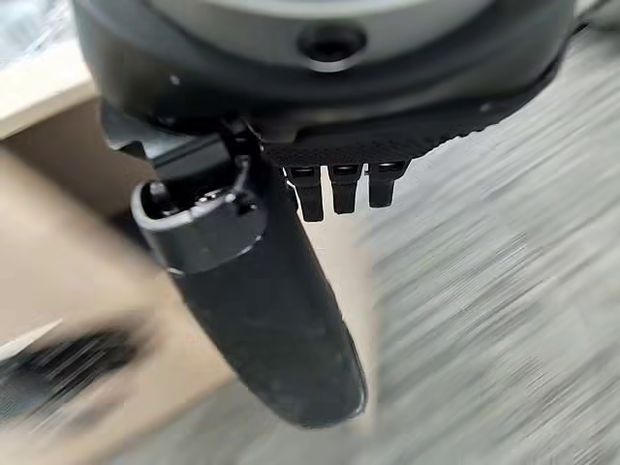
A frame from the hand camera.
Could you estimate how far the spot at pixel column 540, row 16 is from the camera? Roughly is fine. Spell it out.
fifty millimetres
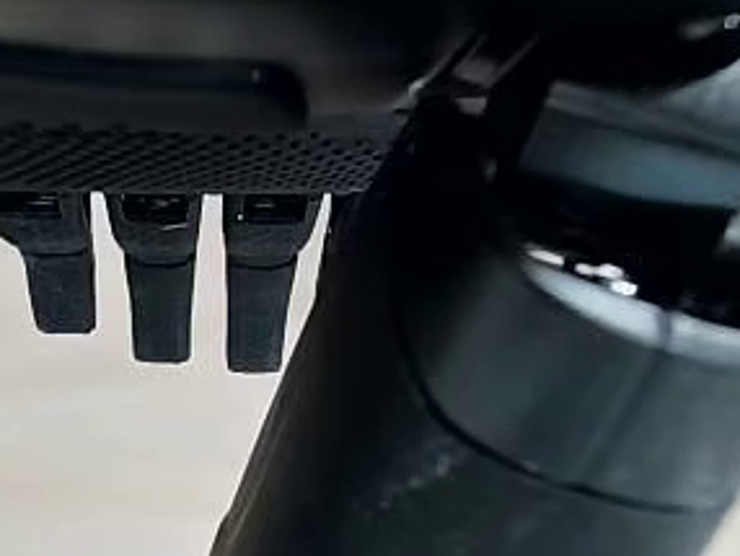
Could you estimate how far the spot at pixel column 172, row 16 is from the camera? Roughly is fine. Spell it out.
fifty-two millimetres
